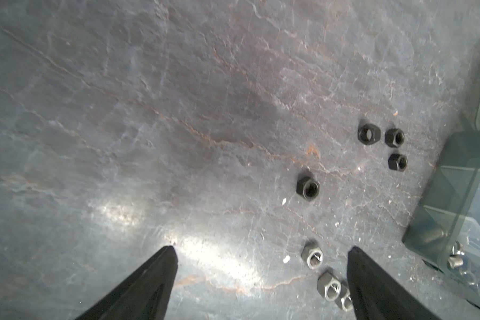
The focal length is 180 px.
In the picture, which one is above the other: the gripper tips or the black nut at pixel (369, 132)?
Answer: The black nut at pixel (369, 132).
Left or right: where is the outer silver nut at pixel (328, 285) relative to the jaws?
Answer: Right.
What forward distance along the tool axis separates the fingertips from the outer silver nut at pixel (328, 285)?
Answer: 0.056 metres.
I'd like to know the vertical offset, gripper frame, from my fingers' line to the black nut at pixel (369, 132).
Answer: Up by 0.015 metres.
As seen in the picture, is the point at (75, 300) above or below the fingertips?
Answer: Below.
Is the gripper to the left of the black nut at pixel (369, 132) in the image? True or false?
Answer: True.
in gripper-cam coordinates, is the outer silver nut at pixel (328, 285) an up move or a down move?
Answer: Down.
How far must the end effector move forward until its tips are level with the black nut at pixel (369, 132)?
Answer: 0.140 metres.
